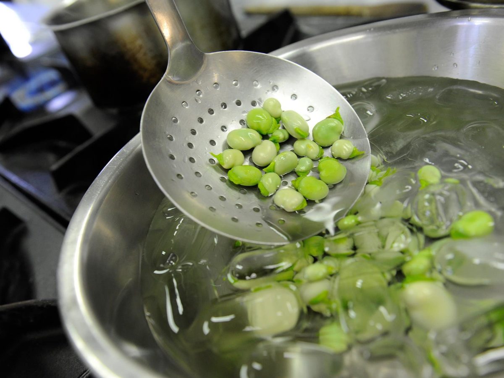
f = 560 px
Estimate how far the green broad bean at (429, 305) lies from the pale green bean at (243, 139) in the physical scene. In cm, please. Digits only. 11.4
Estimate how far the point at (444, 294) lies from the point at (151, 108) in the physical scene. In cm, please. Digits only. 15.3
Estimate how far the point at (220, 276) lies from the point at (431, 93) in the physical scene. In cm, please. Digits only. 15.9
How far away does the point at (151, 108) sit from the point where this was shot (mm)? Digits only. 263
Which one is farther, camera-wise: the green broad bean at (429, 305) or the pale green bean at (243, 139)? pale green bean
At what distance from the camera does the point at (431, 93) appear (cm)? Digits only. 31.0
